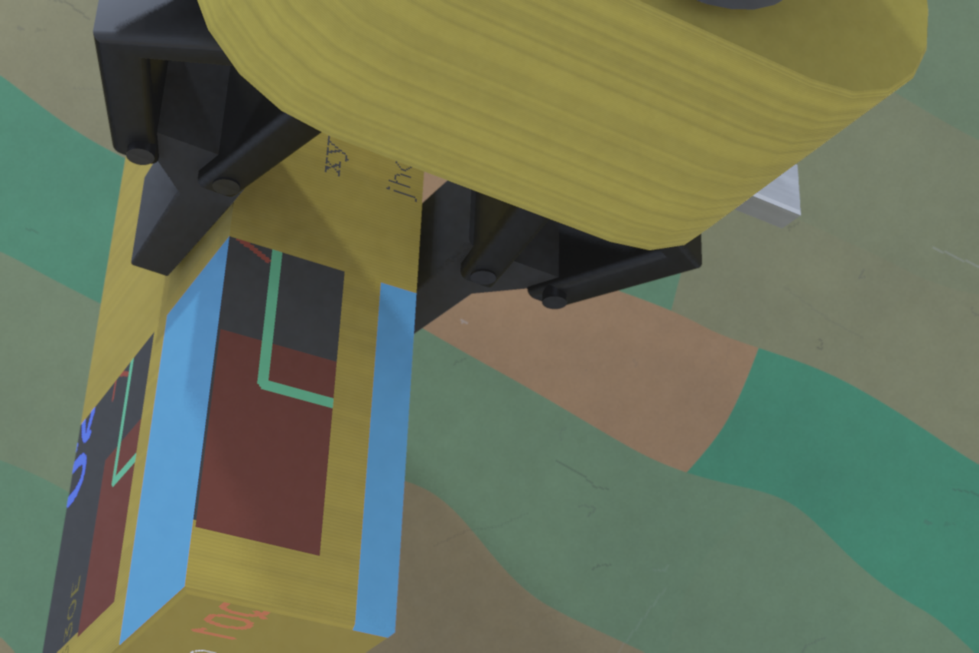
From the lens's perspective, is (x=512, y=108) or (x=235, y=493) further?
(x=235, y=493)

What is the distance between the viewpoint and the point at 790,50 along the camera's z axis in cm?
23.9

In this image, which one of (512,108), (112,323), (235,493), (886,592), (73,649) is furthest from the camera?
(886,592)

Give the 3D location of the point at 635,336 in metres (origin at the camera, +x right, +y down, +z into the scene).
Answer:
(0.038, 0.003, 0.462)

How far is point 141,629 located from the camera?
28.0cm

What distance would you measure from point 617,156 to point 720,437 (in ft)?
0.697

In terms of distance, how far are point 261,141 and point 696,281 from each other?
20.9 centimetres

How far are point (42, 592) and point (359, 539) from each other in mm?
192

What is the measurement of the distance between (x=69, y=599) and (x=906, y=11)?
0.183 m

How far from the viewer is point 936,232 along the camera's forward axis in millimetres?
469

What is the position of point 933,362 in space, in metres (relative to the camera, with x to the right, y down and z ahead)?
(0.116, 0.010, 0.461)

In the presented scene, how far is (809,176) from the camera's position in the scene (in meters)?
0.472

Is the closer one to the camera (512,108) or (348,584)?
(512,108)

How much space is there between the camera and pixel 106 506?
321 mm

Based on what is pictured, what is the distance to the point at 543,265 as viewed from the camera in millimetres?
315

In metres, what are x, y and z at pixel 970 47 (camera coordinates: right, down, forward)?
(0.131, -0.076, 0.480)

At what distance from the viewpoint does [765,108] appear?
0.244 metres

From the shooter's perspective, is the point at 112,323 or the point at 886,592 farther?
the point at 886,592

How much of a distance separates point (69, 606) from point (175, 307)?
0.197ft

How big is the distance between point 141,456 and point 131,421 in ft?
0.049

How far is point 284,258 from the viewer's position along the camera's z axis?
29.9cm

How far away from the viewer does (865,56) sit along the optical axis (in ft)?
0.813

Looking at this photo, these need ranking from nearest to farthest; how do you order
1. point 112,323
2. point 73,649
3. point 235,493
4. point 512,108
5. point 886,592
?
point 512,108, point 235,493, point 73,649, point 112,323, point 886,592
